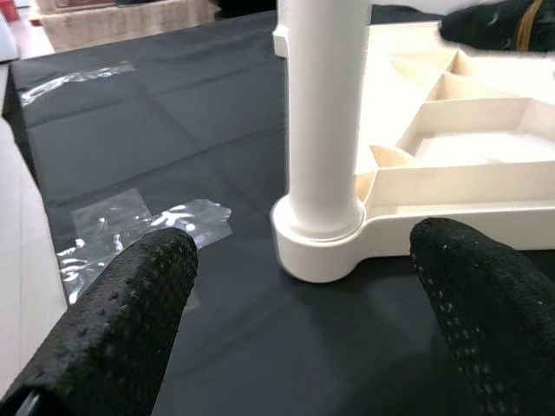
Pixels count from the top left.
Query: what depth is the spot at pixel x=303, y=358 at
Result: 16.4 centimetres.
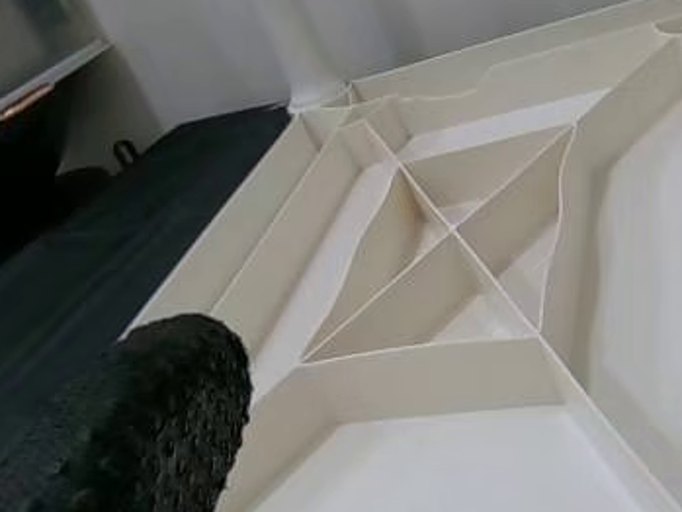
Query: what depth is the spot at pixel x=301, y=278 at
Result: 44.4 centimetres.
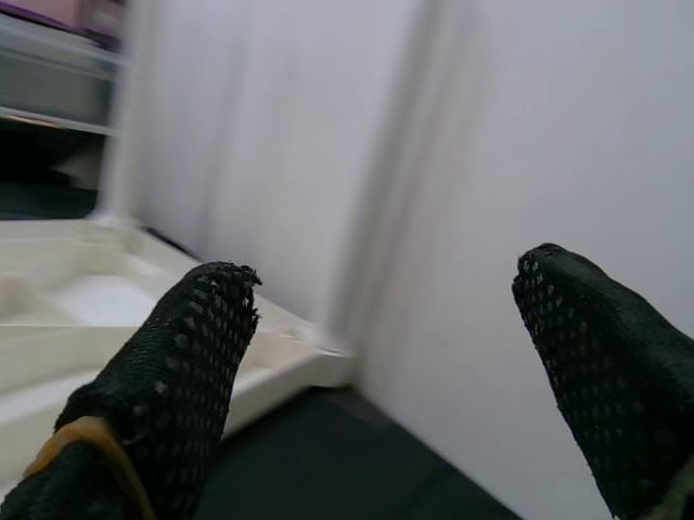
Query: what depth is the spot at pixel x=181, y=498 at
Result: 6.4 centimetres.
